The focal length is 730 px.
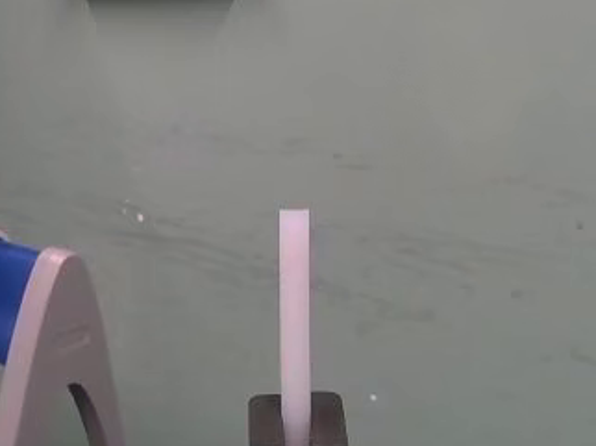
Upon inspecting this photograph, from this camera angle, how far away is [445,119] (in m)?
0.672

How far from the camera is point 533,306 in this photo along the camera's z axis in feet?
2.166

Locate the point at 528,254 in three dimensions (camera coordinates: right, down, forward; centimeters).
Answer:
(20.0, 2.6, 65.5)

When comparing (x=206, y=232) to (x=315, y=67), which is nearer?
(x=315, y=67)

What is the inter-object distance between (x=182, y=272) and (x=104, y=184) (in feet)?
0.514

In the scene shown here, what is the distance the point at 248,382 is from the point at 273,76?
1.119 feet

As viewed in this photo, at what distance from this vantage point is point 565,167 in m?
0.627

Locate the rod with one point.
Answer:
(295, 308)

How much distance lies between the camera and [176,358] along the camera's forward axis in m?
0.883

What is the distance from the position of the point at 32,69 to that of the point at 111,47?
5.86 inches

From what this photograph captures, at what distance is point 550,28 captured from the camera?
61.3 centimetres

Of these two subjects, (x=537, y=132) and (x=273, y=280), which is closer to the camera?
(x=537, y=132)

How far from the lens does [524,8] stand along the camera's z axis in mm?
621

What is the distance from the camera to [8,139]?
0.980 meters

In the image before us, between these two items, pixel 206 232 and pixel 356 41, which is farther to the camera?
pixel 206 232

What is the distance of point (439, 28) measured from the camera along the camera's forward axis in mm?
659

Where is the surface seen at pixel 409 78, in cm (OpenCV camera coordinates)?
(10.4, -13.6, 68.1)

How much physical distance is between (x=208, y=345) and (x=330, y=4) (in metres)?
0.409
